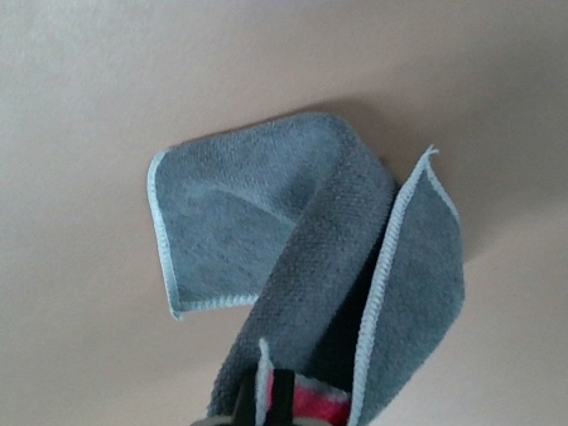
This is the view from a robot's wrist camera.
From where the camera is, is the surface at (538, 63) the more distant one compared to the cloth located at (314, 257)? Yep
whats closer to the camera the surface at (110, 376) or the surface at (336, 96) The surface at (336, 96)
The surface at (177, 228) is how far from the camera? In m, please. 0.254 meters
What is the depth value of the surface at (147, 157)? In m, please. 0.244 meters
Would the surface at (88, 28) be farther from the viewpoint than the surface at (510, 224)? Nope
